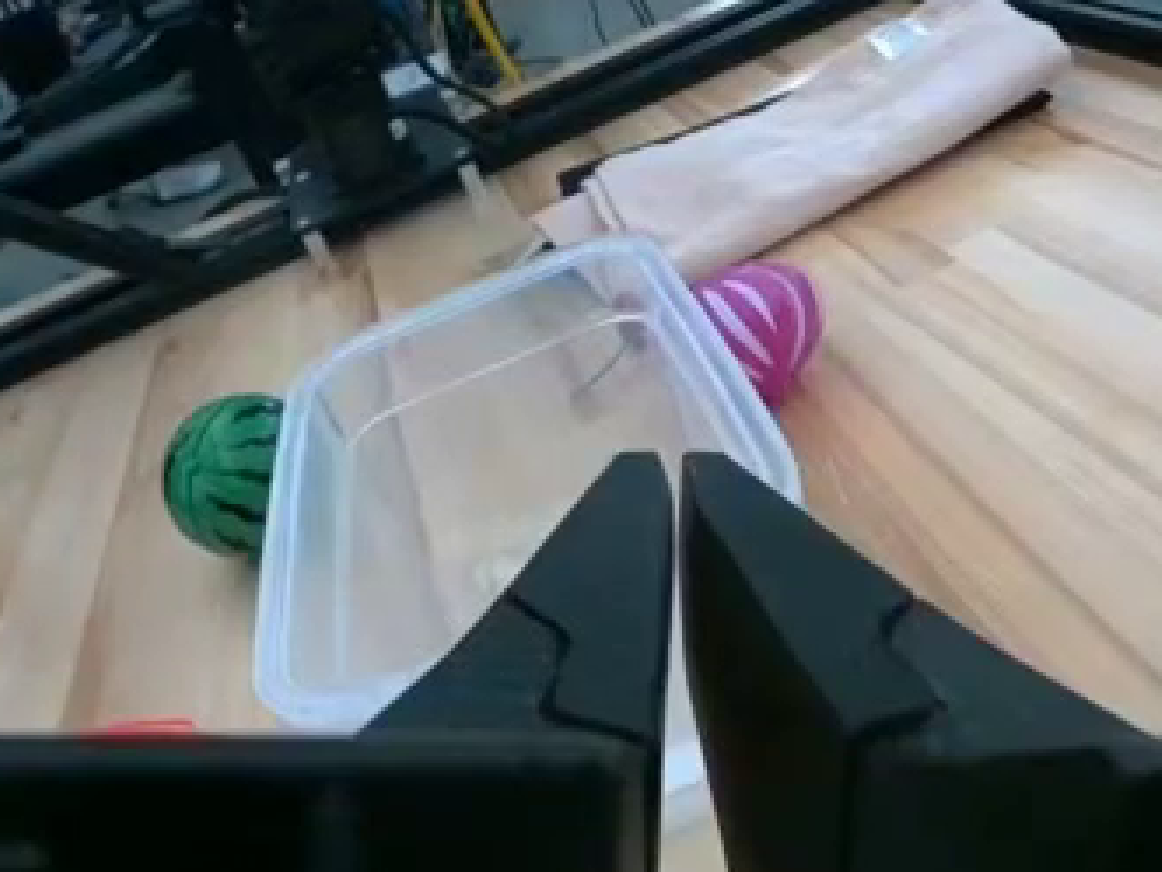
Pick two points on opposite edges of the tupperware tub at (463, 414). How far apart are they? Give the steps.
Real size ≈ 12.4 cm
Edges: (262, 581), (718, 342)
Apparent size = √((718 - 262)² + (581 - 342)²) = 515 px
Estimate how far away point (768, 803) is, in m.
0.076
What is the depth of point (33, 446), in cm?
61.0
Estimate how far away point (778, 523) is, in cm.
8.8
